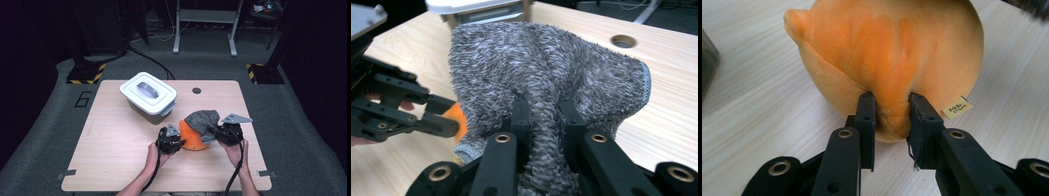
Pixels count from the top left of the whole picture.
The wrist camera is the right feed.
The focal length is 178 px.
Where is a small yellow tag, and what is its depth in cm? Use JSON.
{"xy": [956, 108], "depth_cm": 11.5}
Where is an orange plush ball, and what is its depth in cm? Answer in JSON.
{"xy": [894, 52], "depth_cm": 10.5}
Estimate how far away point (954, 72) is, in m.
0.104
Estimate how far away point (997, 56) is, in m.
0.233
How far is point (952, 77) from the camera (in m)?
0.104
